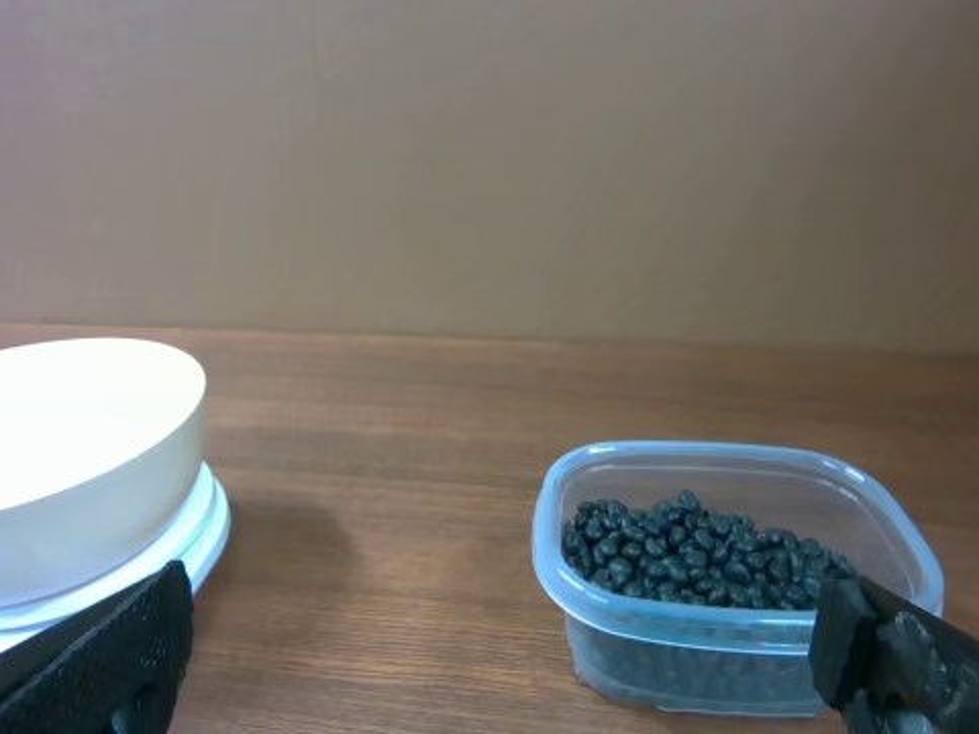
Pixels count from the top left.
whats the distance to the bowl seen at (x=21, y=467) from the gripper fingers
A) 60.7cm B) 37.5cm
B)
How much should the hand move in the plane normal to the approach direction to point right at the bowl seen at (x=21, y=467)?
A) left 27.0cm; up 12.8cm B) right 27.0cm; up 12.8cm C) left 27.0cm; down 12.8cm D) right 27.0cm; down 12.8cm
C)
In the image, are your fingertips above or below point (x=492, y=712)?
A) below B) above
B)
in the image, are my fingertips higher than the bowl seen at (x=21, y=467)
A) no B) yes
A)
